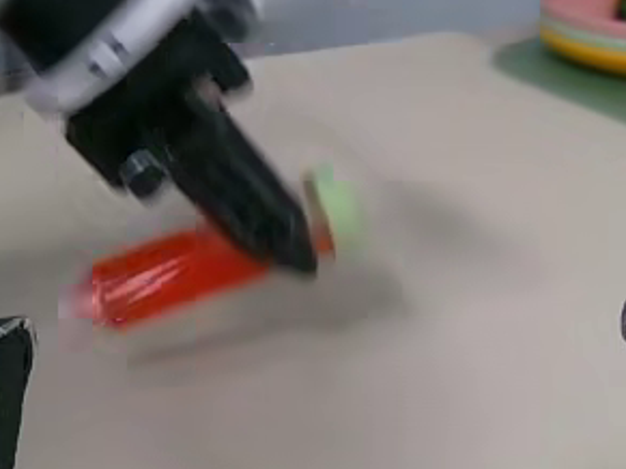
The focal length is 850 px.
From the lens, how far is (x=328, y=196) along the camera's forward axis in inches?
13.72

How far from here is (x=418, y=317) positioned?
0.376 metres

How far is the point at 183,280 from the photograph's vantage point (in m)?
0.328

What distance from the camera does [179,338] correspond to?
357 mm

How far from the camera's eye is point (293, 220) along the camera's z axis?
0.326m

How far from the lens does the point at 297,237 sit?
32.8 cm

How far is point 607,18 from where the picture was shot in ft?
2.454

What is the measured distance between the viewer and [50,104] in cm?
28.5
